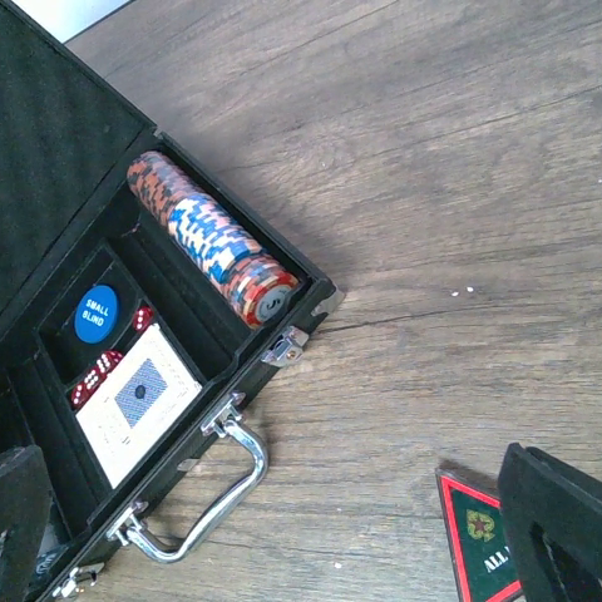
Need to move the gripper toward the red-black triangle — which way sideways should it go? right
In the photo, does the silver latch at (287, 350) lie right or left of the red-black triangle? left
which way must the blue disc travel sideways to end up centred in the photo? right
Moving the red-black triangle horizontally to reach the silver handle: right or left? left
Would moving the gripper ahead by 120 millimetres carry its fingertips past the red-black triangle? yep
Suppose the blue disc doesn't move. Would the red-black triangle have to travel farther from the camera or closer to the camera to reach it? farther
